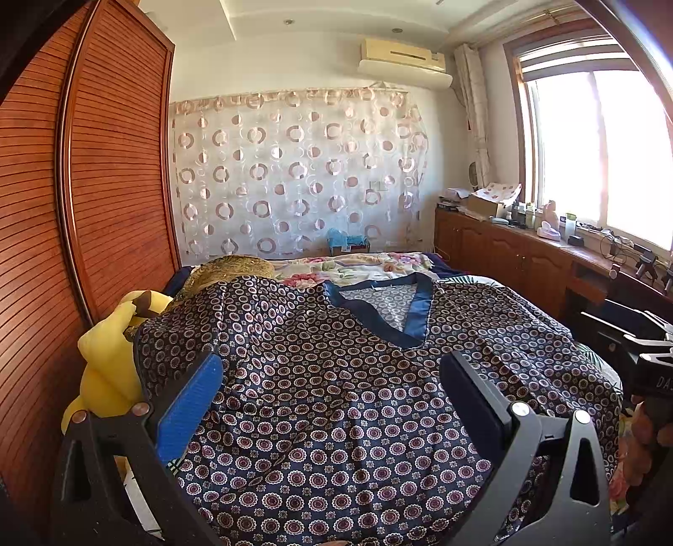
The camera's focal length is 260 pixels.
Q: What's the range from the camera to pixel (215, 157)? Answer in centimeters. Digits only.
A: 173
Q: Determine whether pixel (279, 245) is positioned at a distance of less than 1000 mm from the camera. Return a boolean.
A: False
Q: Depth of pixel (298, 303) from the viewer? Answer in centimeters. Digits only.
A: 45
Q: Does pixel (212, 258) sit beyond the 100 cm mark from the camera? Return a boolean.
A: True
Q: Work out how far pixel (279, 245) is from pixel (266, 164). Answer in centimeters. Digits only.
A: 66
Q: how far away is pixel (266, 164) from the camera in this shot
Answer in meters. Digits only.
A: 1.82
